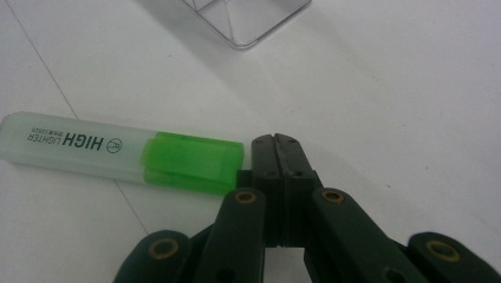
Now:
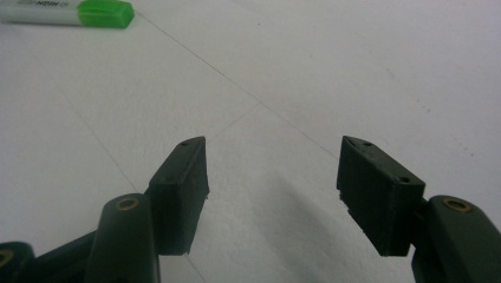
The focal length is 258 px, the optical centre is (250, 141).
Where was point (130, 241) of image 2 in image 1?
on the gripper
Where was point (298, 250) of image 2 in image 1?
out of view
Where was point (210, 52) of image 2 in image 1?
hidden
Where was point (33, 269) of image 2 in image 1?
on the gripper
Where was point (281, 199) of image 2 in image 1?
out of view
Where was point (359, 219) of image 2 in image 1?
on the gripper
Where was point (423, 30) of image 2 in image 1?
out of view
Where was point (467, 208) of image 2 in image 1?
on the gripper
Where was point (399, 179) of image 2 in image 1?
on the gripper
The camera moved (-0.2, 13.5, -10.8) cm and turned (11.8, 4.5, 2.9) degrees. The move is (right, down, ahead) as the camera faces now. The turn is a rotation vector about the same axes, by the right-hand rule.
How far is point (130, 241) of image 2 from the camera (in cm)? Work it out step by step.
Same point in image 1: it moves with the camera, so can't triangulate
Estimated depth ≈ 5.5 cm
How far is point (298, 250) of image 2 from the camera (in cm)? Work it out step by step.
Same point in image 1: out of view, so can't triangulate
Estimated depth ≈ 12.1 cm
